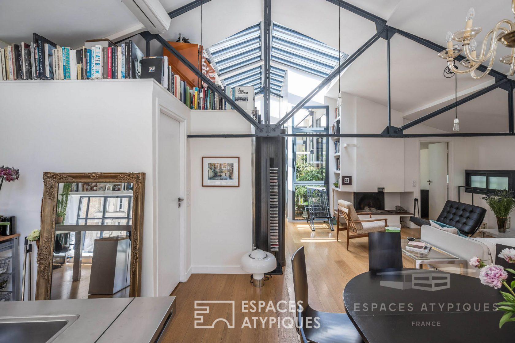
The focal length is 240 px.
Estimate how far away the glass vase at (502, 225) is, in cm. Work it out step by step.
Endpoints: (503, 216), (503, 233)
Real size ~ 27.5 cm
Apparent size = 233 - 216 = 17 px
Depth = focal length * real size / apparent size = 240 * 27.5 / 17 = 388.2 cm
